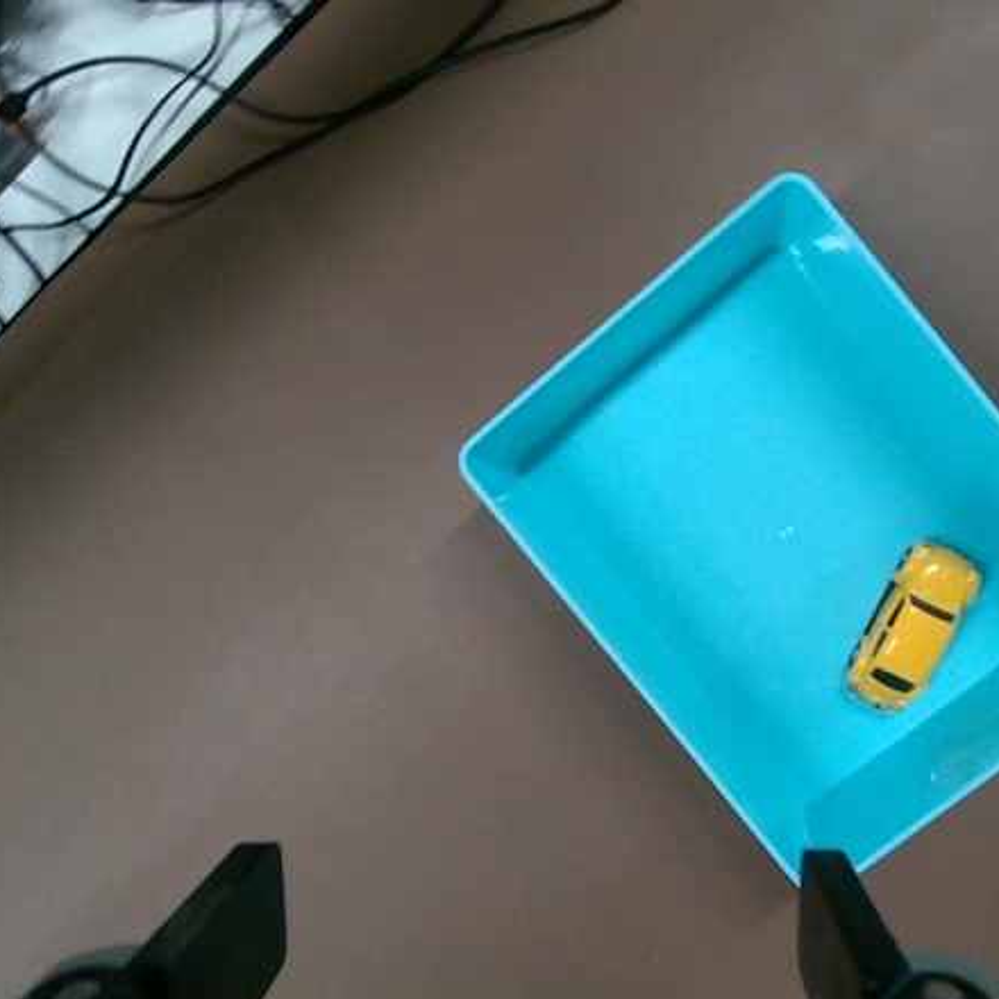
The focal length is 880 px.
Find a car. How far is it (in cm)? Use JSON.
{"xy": [911, 623], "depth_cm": 53.0}
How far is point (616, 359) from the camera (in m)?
0.533
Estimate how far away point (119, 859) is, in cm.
63.7
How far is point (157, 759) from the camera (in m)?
0.627
